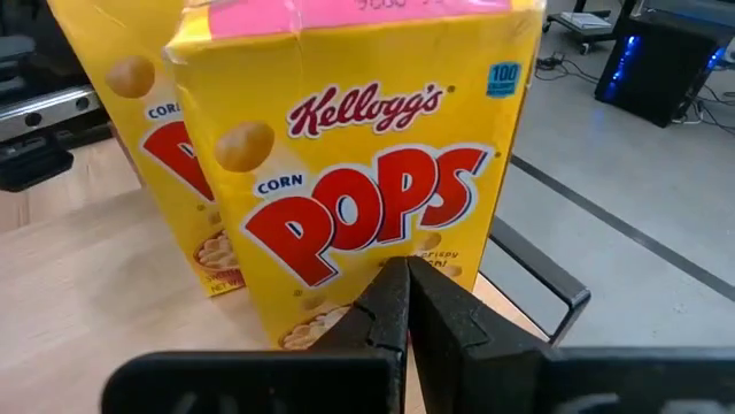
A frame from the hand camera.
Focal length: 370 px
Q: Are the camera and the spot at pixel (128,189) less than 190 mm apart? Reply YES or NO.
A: NO
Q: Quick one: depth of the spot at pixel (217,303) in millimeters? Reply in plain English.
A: Judging by eye, the spot at pixel (217,303) is 159 mm from the camera.
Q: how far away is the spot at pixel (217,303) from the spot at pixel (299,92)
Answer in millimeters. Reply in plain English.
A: The distance of the spot at pixel (299,92) from the spot at pixel (217,303) is about 117 mm.
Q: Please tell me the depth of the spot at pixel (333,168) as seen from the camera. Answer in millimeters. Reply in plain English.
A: The camera is separated from the spot at pixel (333,168) by 89 mm.
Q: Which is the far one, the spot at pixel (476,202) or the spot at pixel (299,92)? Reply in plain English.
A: When the spot at pixel (476,202) and the spot at pixel (299,92) are compared by camera distance, the farther is the spot at pixel (476,202).
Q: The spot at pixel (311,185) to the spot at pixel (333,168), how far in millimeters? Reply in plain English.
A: The direct distance between the spot at pixel (311,185) and the spot at pixel (333,168) works out to 7 mm.
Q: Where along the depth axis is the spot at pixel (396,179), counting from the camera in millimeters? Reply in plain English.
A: Relative to the camera, the spot at pixel (396,179) sits at a depth of 95 mm.
